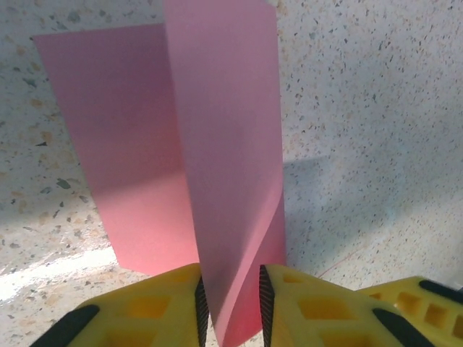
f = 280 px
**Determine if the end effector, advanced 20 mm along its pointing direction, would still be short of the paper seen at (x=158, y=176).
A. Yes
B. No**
A. Yes

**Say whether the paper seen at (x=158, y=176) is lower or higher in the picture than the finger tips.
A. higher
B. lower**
A. higher

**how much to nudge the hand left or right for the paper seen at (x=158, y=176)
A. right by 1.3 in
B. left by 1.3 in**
B. left by 1.3 in

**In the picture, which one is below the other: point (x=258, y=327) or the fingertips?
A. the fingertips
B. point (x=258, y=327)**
B. point (x=258, y=327)

